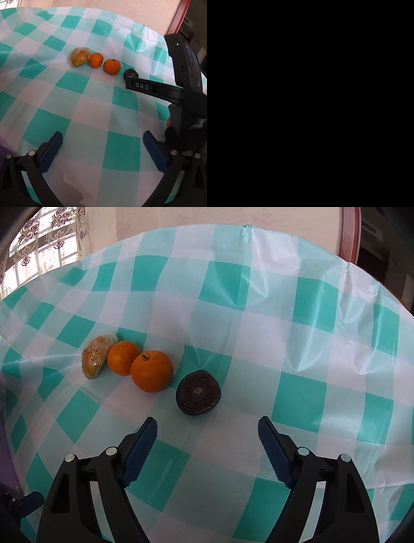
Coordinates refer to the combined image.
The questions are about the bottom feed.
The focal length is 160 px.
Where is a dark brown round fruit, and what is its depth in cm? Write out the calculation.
Position in the image: (198, 391)
Endpoints: (176, 401), (218, 385)
Apparent size = sqrt((218 - 176)^2 + (401 - 385)^2) = 45 px
Physical size ≈ 4.2 cm
Distance = focal length * physical size / apparent size = 160 * 4.2 / 45 = 14.9 cm
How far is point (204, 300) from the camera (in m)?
0.17
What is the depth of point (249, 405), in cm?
15.4
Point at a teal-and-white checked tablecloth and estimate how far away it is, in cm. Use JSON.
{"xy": [297, 398], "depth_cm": 14.9}
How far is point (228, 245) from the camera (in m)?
0.14
